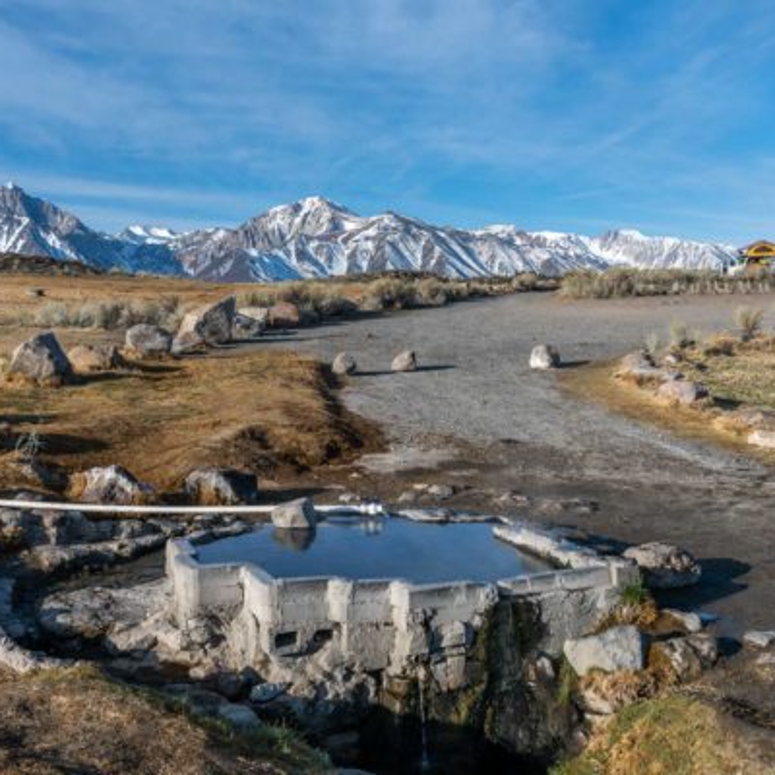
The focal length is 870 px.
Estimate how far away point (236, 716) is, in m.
7.109
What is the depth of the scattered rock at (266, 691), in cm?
794.9
